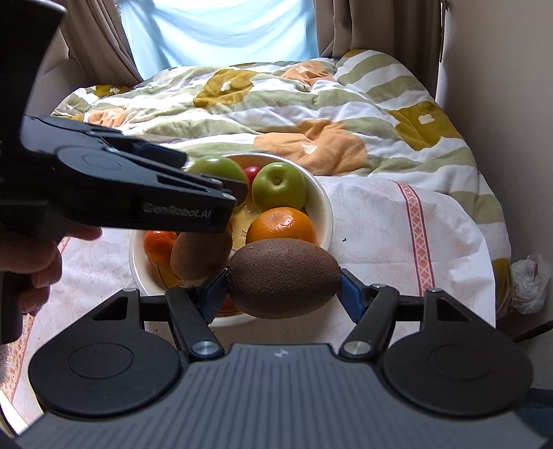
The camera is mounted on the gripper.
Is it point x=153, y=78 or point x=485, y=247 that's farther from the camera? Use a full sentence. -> Between point x=153, y=78 and point x=485, y=247, the one lying at greater depth is point x=153, y=78.
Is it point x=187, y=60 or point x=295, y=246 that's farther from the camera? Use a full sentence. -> Between point x=187, y=60 and point x=295, y=246, the one lying at greater depth is point x=187, y=60.
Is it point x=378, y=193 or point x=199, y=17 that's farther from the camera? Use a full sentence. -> Between point x=378, y=193 and point x=199, y=17, the one lying at greater depth is point x=199, y=17.
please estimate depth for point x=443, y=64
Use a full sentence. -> Point x=443, y=64 has a depth from the camera of 87.4 cm.
